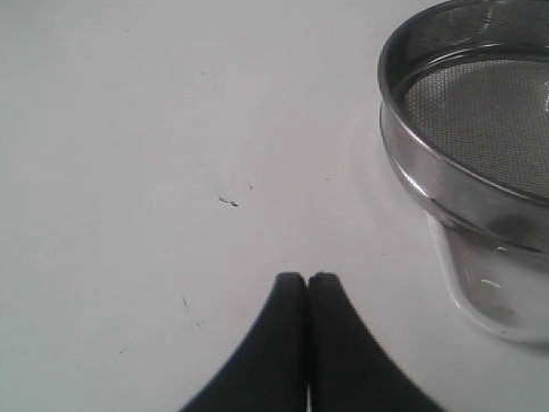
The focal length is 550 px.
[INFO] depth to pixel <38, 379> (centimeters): 26.0
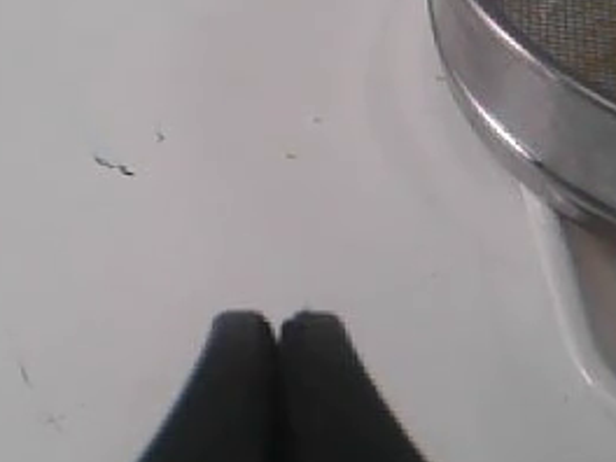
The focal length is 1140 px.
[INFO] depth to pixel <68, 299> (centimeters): 29.2
